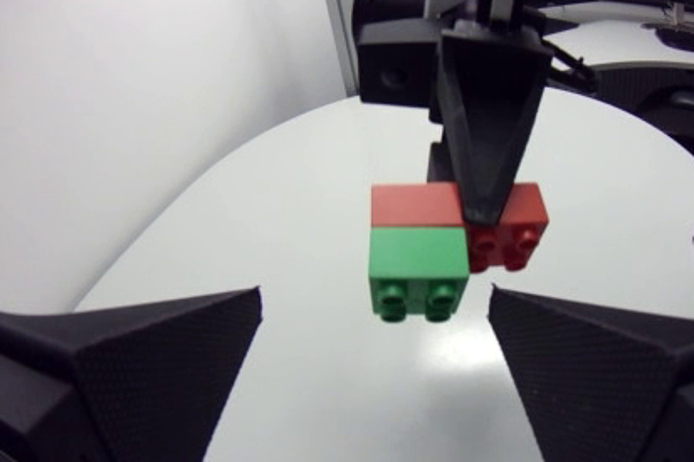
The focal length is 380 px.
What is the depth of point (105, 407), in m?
0.04
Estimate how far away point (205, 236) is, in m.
0.57
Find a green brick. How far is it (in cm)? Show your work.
Location: (417, 261)
Endpoints: (368, 273), (467, 273)
Size in the image = 467 - 368 = 99 px
Physical size: about 3.0 cm
Depth = focal length * physical size / size in the image = 380 * 3.0 / 99 = 11.5 cm
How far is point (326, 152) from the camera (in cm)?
71.5
